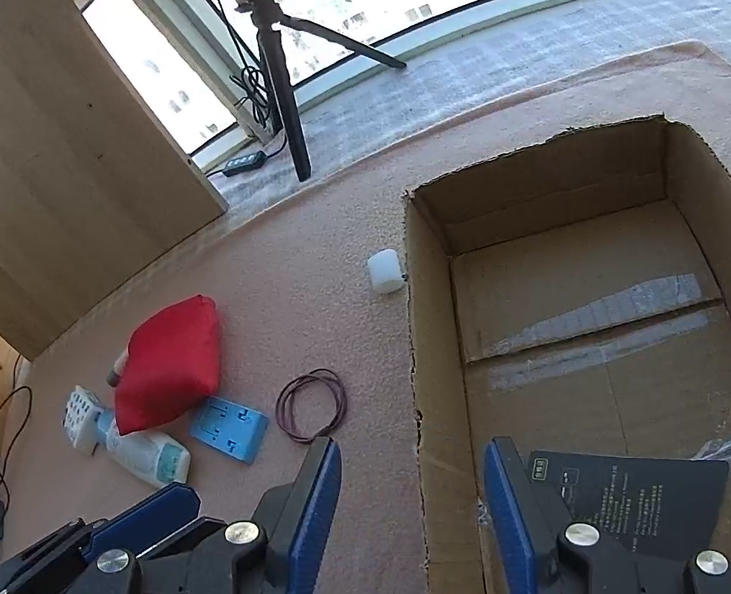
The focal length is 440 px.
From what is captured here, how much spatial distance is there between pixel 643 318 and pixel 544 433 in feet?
0.264

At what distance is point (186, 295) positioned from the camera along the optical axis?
43.3 cm

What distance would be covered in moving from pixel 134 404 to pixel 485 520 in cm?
27.1

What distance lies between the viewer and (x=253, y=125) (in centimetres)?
51.2

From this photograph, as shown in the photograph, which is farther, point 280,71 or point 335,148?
point 335,148

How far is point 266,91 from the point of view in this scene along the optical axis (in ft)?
1.505

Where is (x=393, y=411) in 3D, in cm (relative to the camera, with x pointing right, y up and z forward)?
(1.6, -6.6, 25.0)

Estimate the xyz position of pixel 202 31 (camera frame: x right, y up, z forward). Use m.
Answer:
(-0.192, 0.306, 0.419)

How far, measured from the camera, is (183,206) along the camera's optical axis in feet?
1.562

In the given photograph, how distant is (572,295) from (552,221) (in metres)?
0.052

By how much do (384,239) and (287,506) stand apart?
0.262 m

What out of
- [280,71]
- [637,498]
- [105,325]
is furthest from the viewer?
[105,325]

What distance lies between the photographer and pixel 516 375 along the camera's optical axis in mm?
220

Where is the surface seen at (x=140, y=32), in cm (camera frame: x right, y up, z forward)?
(-28.1, 32.5, 41.9)

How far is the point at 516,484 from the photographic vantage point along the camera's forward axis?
84 mm

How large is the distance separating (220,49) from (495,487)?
0.523 meters

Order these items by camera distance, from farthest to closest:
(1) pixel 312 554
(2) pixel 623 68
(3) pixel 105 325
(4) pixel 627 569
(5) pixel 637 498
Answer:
(3) pixel 105 325
(2) pixel 623 68
(5) pixel 637 498
(1) pixel 312 554
(4) pixel 627 569

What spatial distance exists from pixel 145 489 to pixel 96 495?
0.096 metres

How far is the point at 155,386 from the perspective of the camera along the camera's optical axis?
304 mm

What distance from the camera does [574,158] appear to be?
218mm

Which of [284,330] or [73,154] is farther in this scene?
[73,154]

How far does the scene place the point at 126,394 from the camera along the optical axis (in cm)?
31.3

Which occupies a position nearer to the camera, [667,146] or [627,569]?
[627,569]
